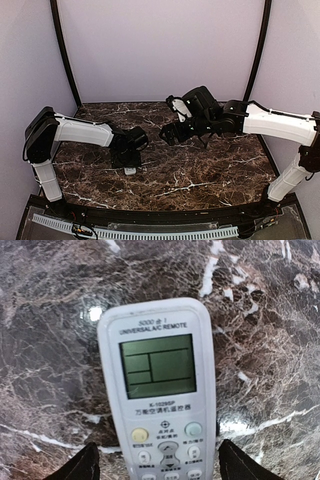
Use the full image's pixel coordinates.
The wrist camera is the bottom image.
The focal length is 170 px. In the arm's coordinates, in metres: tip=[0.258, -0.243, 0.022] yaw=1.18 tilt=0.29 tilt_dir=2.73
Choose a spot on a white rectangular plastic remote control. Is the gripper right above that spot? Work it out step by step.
White rectangular plastic remote control: at (159, 390)
Where the gripper would land: (159, 451)
Gap right in the picture ≈ 0.000 m
Gap up in the picture ≈ 0.043 m
Picture right, in the arm's axes = (cos(yaw), sin(yaw)) = (cos(1.18), sin(1.18)) = (0.381, 0.925)
Picture up, in the arm's axes = (-sin(yaw), cos(yaw)) = (-0.925, 0.381)
Move = gap right * picture right + gap up * picture up = 0.000 * (0.381, 0.925) + 0.043 * (-0.925, 0.381) = (-0.040, 0.016) m
Target = tip + move = (0.258, -0.243) + (-0.040, 0.016) = (0.218, -0.227) m
Length of the move = sqrt((-0.040)^2 + 0.016^2) = 0.043 m
Lined up (within 0.02 m)? 0.043 >= 0.02, so no
